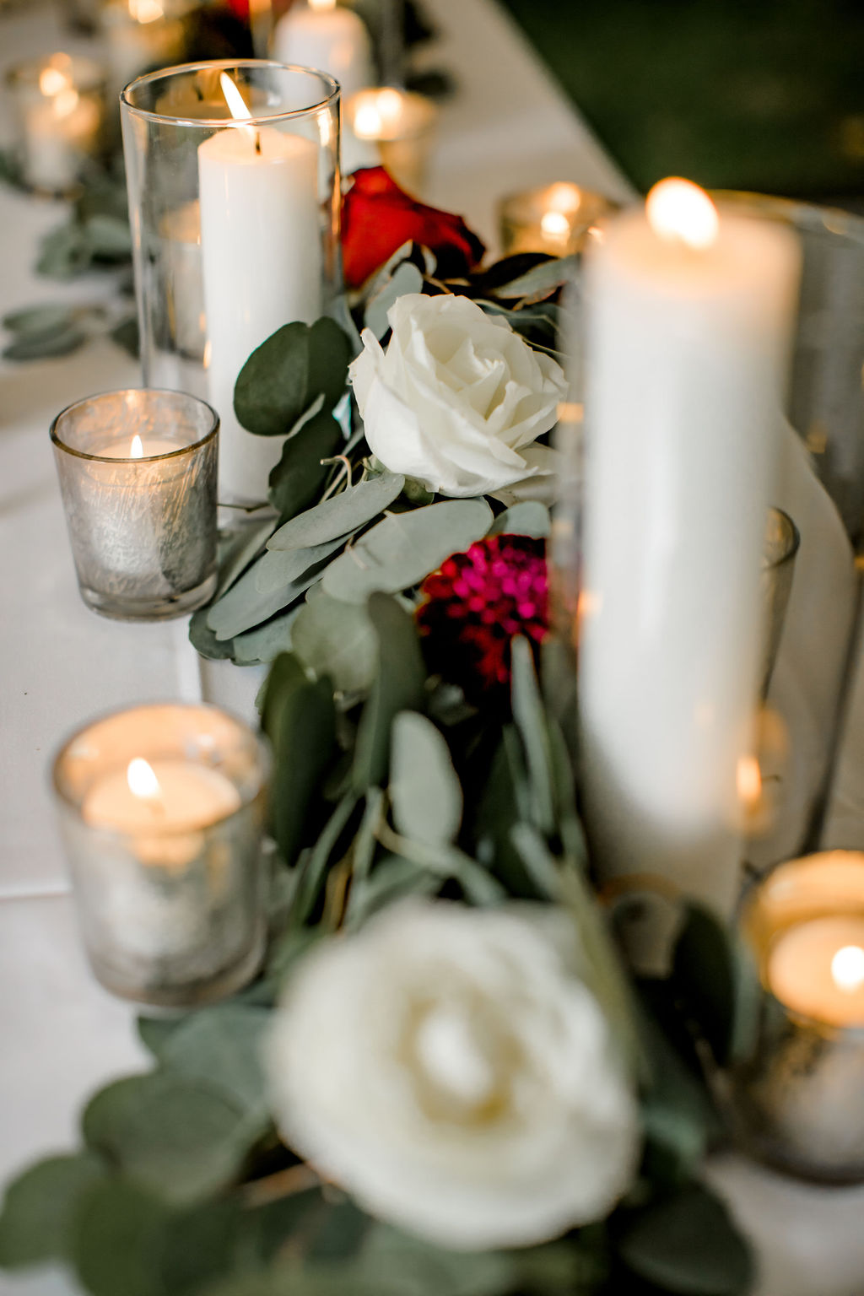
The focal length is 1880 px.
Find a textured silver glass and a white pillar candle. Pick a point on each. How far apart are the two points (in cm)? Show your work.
Textured silver glass: at (162, 868), depth ≈ 53.0 cm
White pillar candle: at (677, 529), depth ≈ 49.7 cm
Gap across the image ≈ 16.9 cm
Depth gap = 53.0 - 49.7 = 3.3 cm
Distance = sqrt(gap across the image^2 + depth gap^2) = sqrt(16.9^2 + 3.3^2) = 17.2 cm
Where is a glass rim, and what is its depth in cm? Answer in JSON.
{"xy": [224, 67], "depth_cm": 82.8}
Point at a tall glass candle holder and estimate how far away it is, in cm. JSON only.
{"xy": [231, 229], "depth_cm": 76.8}
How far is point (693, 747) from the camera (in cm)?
53.0
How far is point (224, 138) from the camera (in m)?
0.767
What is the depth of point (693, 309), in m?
0.467
